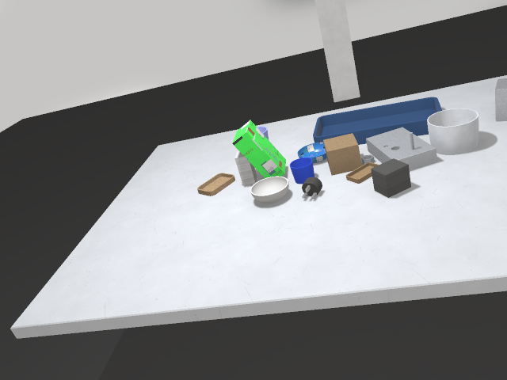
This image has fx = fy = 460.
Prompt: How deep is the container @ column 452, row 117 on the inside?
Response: 2.6 inches

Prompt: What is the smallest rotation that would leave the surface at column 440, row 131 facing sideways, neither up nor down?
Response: 1 degree

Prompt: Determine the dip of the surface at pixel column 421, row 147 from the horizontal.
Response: 1 degree

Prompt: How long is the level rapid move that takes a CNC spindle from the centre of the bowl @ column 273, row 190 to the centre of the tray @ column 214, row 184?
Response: 7.7 inches

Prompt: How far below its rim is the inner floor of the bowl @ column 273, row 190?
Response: 1.0 inches

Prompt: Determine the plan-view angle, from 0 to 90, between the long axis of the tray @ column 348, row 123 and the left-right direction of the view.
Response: 13 degrees

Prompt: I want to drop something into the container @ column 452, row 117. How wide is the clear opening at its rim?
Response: 3.9 inches

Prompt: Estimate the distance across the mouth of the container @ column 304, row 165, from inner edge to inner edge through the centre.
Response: 2.0 inches

